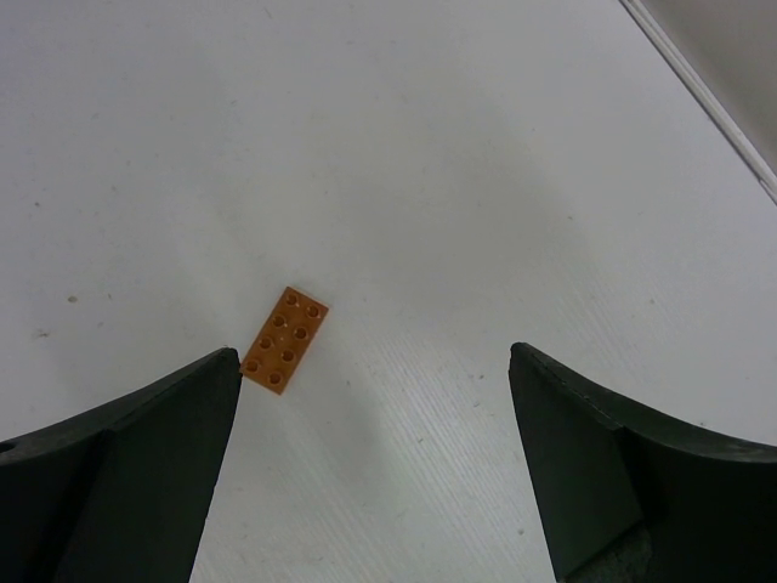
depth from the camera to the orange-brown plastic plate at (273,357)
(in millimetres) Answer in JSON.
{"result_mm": 304}
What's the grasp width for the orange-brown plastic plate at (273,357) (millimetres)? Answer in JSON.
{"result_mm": 31}
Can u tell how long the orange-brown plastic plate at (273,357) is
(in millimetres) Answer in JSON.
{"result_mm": 62}
